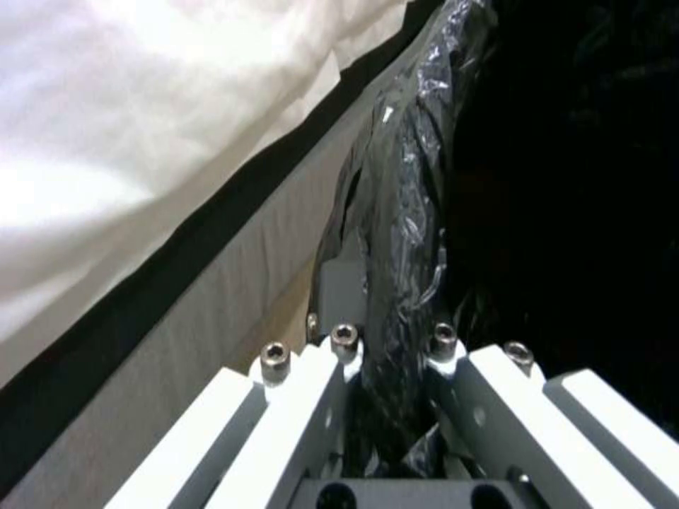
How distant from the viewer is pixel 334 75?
0.507 meters

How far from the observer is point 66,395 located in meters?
0.301

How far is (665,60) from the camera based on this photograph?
14.9cm

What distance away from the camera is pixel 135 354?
36.4cm

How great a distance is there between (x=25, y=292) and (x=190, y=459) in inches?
8.37

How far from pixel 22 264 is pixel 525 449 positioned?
0.844 feet

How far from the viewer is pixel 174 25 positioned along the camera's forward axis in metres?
0.244

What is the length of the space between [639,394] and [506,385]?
0.198 meters

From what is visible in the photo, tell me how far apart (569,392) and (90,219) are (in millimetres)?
263

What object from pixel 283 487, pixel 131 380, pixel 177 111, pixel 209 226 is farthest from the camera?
pixel 209 226

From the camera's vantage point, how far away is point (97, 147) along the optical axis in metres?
0.219

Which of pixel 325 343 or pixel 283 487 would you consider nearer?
pixel 283 487

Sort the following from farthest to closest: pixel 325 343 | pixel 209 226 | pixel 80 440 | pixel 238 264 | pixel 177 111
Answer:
pixel 238 264 → pixel 209 226 → pixel 80 440 → pixel 177 111 → pixel 325 343

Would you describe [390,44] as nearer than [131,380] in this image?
No

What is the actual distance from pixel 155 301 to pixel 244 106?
18.5 cm

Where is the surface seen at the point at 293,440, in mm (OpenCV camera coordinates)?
(-9, 28, 68)

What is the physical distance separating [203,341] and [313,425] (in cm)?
44.6

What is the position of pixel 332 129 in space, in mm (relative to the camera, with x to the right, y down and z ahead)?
(-12, -180, 661)

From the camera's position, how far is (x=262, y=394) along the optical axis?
85mm

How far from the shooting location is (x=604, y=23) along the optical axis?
0.156 meters

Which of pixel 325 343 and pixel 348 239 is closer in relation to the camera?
pixel 325 343

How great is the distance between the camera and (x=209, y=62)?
0.278 metres

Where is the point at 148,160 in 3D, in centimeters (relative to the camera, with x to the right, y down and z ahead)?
(-13.9, -5.2, 25.0)
